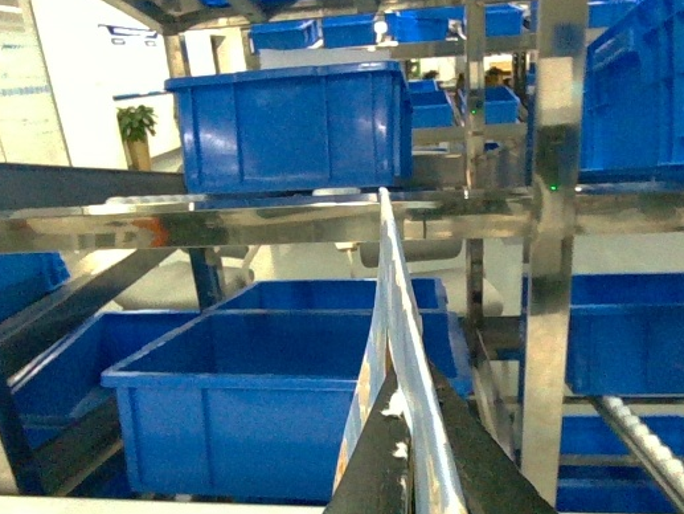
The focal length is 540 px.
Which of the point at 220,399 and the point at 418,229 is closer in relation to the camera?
the point at 418,229

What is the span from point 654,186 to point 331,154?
0.428m

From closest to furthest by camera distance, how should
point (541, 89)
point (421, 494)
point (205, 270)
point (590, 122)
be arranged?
point (421, 494) < point (541, 89) < point (590, 122) < point (205, 270)

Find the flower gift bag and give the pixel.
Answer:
[388,300]

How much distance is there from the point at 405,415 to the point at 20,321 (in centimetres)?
85.2

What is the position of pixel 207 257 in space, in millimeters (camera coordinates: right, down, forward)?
(-325, 1, 1302)

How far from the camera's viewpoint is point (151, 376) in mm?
673

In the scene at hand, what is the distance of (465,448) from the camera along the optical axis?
0.073 meters

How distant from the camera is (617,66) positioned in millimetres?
566

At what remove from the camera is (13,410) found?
664mm

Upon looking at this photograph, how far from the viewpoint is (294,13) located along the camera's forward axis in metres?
1.065

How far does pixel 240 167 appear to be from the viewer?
0.793 metres

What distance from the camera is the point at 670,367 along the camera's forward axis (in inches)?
36.51

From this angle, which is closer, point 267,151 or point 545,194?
point 545,194

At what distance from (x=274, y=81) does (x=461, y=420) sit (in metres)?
0.741

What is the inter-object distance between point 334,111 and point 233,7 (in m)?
0.425

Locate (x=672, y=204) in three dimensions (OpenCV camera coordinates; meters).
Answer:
(0.279, -0.044, 0.437)

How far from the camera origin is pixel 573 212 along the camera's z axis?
450 mm
